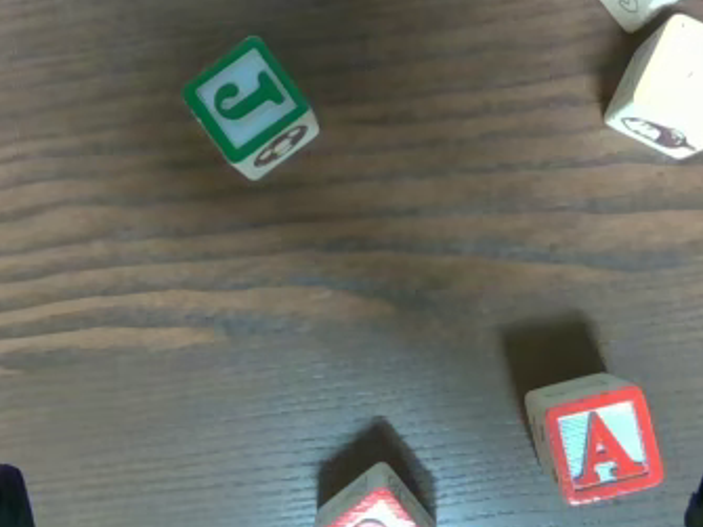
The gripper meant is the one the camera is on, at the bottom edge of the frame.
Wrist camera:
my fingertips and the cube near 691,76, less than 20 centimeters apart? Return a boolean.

True

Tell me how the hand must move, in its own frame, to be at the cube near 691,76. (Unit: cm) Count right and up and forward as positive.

10.1, 3.4, 13.4

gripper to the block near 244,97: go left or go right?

left

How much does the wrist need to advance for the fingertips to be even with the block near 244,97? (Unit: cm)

13.5

